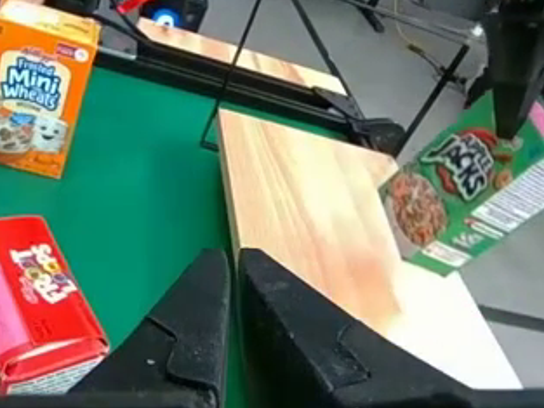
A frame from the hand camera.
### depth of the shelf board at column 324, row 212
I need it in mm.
about 482 millimetres

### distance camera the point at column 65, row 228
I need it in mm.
about 398 millimetres

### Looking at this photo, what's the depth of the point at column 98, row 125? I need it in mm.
about 514 millimetres

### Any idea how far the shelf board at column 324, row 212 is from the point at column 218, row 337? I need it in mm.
about 413 millimetres

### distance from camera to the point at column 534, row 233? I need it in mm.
about 2579 millimetres

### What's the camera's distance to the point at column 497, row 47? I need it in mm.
about 380 millimetres

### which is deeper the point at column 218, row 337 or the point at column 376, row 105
the point at column 376, row 105

